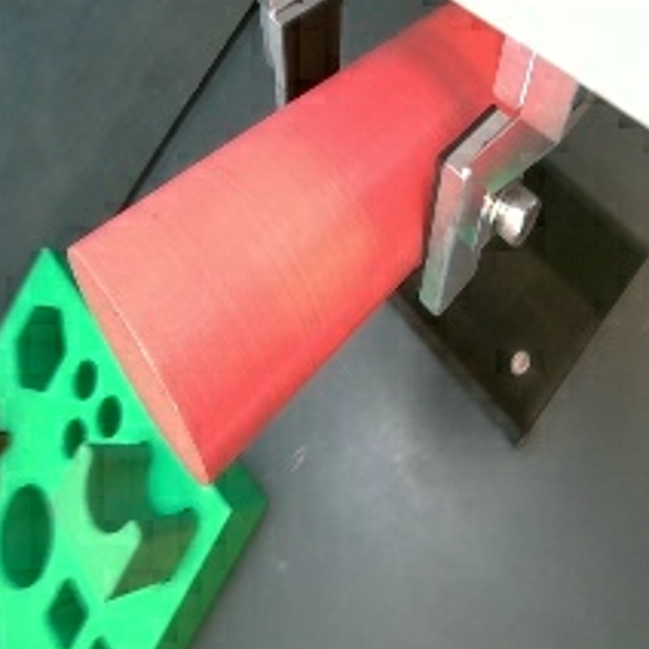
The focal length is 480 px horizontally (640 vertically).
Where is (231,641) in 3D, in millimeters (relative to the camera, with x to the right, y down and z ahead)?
(-64, 163, 335)

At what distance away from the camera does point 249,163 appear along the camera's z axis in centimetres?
11.8

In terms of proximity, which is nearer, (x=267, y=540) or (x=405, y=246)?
(x=405, y=246)

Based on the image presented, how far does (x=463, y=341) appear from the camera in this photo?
29.8 cm

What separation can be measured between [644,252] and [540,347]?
2.64 inches

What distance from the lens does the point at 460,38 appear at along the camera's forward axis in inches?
6.07

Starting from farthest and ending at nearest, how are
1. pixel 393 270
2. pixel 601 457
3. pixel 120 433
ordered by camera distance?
1. pixel 120 433
2. pixel 601 457
3. pixel 393 270

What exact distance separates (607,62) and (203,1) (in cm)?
39.3

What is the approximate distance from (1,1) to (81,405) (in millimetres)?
231

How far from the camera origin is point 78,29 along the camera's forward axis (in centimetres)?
37.0

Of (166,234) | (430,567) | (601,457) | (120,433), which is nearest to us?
(166,234)

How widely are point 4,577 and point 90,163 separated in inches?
9.57

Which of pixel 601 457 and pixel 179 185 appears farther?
pixel 601 457

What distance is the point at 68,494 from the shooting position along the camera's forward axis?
27.4cm

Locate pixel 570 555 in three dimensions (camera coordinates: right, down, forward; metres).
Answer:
(0.140, 0.099, 0.269)

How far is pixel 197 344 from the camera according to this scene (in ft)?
0.320

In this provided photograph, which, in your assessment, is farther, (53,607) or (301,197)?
(53,607)

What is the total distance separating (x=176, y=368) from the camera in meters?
0.095

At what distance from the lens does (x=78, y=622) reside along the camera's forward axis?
1.131ft

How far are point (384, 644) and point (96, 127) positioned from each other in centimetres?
36.4

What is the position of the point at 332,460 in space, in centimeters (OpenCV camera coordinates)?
(0.5, 6.9, 32.7)

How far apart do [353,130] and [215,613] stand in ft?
0.982

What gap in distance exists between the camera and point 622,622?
0.256 metres
